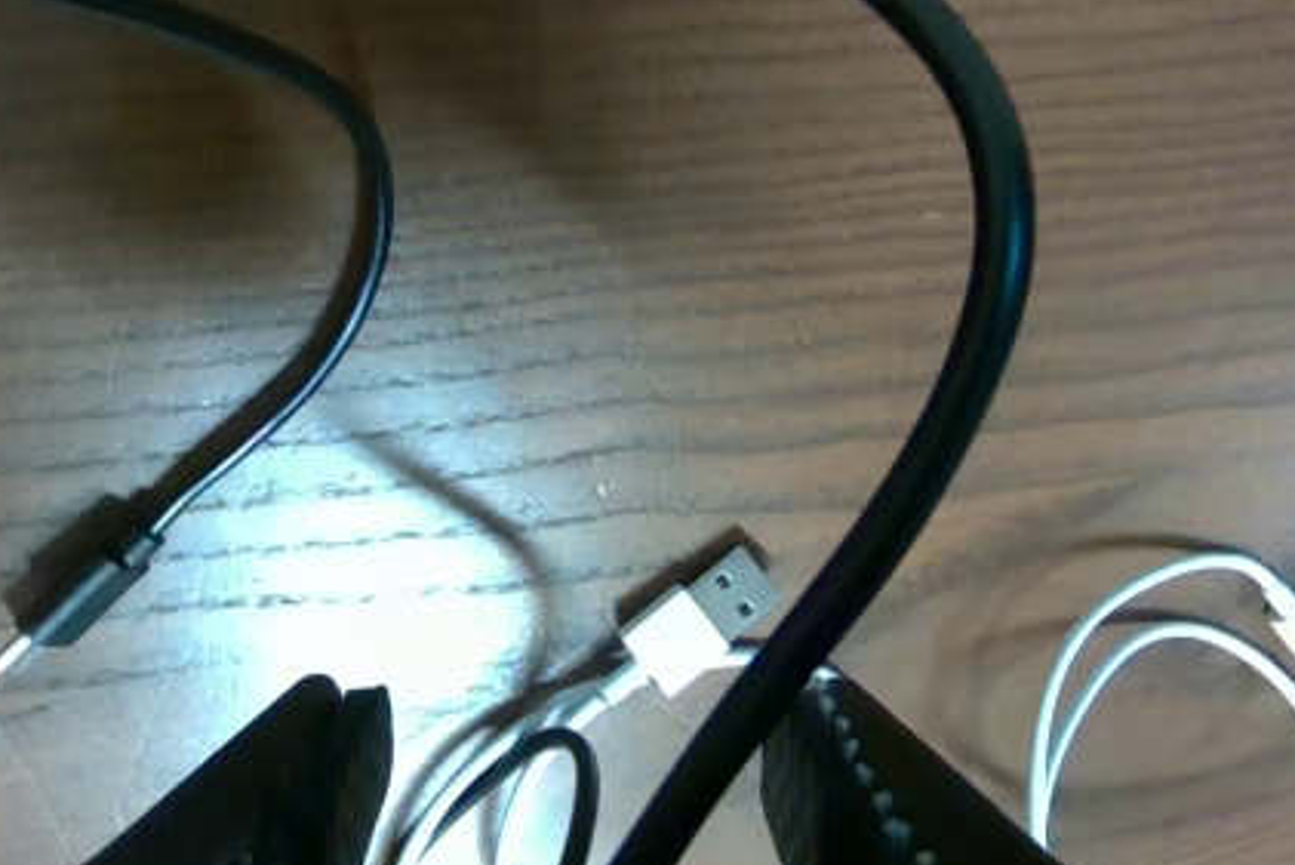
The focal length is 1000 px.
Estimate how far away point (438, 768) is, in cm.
17.2
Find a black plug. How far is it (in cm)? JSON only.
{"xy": [90, 561], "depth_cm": 14.4}
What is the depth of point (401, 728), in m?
0.167
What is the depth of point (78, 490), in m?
0.142
